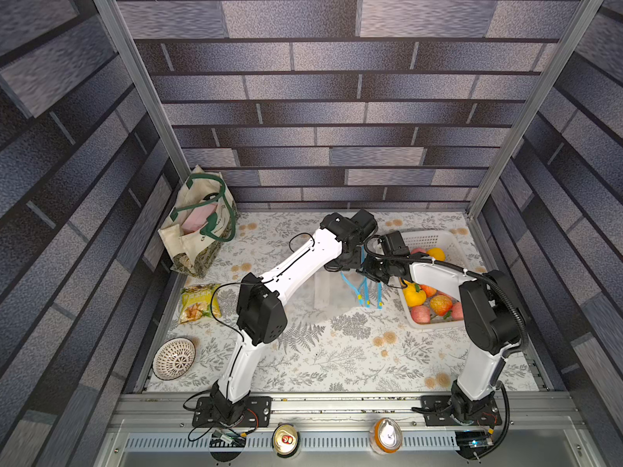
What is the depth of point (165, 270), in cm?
100.0
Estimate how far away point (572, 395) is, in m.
0.78
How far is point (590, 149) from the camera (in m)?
0.71
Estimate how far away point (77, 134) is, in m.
0.63
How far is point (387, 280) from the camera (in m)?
0.90
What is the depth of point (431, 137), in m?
1.02
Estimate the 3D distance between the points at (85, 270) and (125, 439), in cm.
45.0
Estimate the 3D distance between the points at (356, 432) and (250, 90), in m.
1.03
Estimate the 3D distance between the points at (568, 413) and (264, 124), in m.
1.24
